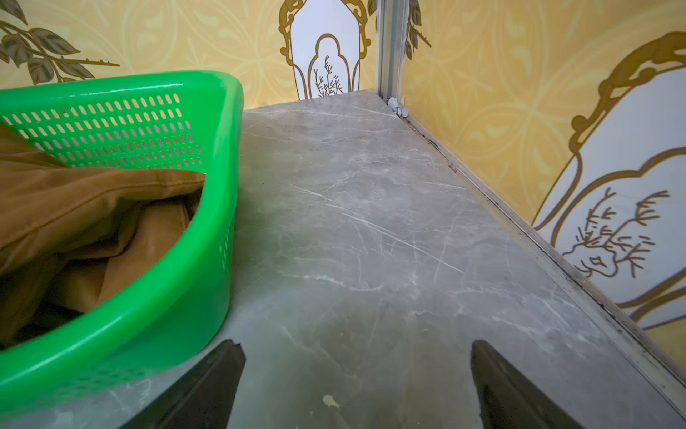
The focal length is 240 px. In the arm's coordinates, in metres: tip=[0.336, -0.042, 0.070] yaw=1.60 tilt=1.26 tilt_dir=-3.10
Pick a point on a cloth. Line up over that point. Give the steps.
Cloth: pixel (87, 233)
Where the gripper would land: (354, 397)
Offset right in the image ≈ -0.156 m
Offset up in the image ≈ 0.060 m
Image right, in the arm's axes = (cos(yaw), sin(yaw)) = (cos(1.60), sin(1.60)) = (-0.029, 1.000)
Image up, in the arm's axes = (-sin(yaw), cos(yaw)) = (-1.000, -0.029)
Move = offset right · image right + offset up · image up = -0.156 · (-0.029, 1.000) + 0.060 · (-1.000, -0.029) = (-0.055, -0.158) m
Goal = tip + move = (0.336, -0.042) + (-0.055, -0.158) = (0.281, -0.200) m
Length of the move = √((-0.055)² + (-0.158)²) = 0.167 m
Lined up before the move (within 0.02 m)? 0.167 ≥ 0.02, so no
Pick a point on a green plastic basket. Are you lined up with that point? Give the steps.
Green plastic basket: pixel (151, 121)
Where the gripper would land: (354, 397)
Offset right in the image ≈ -0.217 m
Offset up in the image ≈ 0.215 m
Image right, in the arm's axes = (cos(yaw), sin(yaw)) = (cos(1.60), sin(1.60)) = (-0.029, 1.000)
Image up, in the arm's axes = (-sin(yaw), cos(yaw)) = (-1.000, -0.029)
Move = offset right · image right + offset up · image up = -0.217 · (-0.029, 1.000) + 0.215 · (-1.000, -0.029) = (-0.209, -0.223) m
Goal = tip + move = (0.336, -0.042) + (-0.209, -0.223) = (0.127, -0.265) m
Length of the move = √((-0.209)² + (-0.223)²) = 0.306 m
Lined up (within 0.02 m)? 0.306 ≥ 0.02, so no
